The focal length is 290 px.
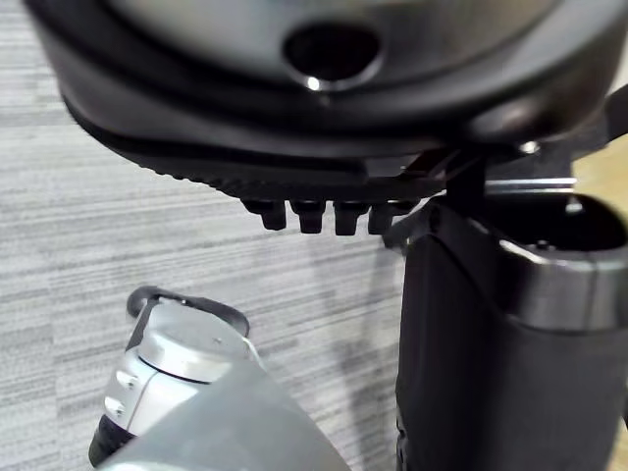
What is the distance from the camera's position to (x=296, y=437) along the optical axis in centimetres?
13.4

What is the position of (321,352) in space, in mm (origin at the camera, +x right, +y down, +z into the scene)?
(-11, 205, 594)

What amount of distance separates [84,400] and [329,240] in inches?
19.85

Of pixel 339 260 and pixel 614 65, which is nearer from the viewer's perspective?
pixel 614 65

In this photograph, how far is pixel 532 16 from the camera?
37 mm

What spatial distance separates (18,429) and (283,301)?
0.461 m

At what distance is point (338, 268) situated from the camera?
2.041 feet

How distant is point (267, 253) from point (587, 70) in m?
0.557

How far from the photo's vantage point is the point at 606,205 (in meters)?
0.051

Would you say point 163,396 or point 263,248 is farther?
point 263,248

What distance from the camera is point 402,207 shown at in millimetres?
105

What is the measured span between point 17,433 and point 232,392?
58.7 centimetres

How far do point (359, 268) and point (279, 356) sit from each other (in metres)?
0.245

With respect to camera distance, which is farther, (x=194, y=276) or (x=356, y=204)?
(x=194, y=276)

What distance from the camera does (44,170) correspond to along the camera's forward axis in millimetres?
490

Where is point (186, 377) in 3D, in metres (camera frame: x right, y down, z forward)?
(-0.104, 0.093, 0.218)

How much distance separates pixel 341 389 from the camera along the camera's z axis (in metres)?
0.600

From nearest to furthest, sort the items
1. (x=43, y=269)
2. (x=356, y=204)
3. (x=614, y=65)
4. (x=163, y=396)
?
1. (x=614, y=65)
2. (x=356, y=204)
3. (x=163, y=396)
4. (x=43, y=269)

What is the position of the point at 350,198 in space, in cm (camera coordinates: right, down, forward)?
(0.7, -1.6, 8.6)

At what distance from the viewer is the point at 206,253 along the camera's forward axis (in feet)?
1.775

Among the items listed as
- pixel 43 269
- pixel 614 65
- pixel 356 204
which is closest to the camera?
pixel 614 65

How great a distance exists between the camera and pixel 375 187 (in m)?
0.076

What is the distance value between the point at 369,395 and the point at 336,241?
13.10 inches
